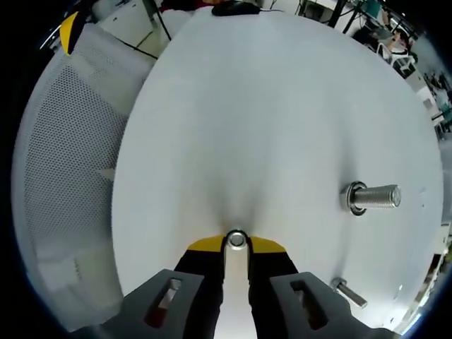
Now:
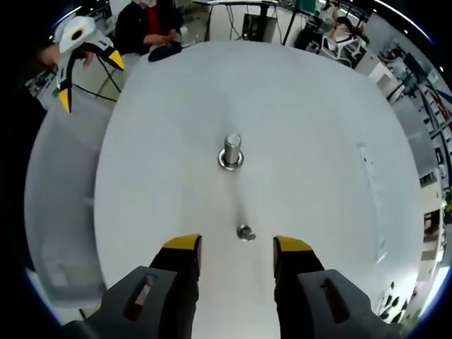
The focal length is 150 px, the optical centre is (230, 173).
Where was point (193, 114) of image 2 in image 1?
[302, 101]
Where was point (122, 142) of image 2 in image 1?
[164, 118]
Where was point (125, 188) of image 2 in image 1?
[167, 210]
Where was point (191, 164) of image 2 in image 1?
[301, 192]
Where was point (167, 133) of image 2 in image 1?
[259, 122]
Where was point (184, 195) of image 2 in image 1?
[283, 242]
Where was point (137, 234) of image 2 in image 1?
hidden
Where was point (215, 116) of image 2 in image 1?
[332, 117]
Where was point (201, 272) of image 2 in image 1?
hidden
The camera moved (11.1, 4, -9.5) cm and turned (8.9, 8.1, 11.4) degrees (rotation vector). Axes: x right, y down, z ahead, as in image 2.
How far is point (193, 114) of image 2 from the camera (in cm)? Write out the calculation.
Match in image 1: (302, 101)
Lens distortion: too large to triangulate
Depth by eye ~ 25.5 cm
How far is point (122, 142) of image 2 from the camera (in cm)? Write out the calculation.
Match in image 1: (164, 118)
Lens distortion: too large to triangulate
Depth by eye ~ 23.2 cm
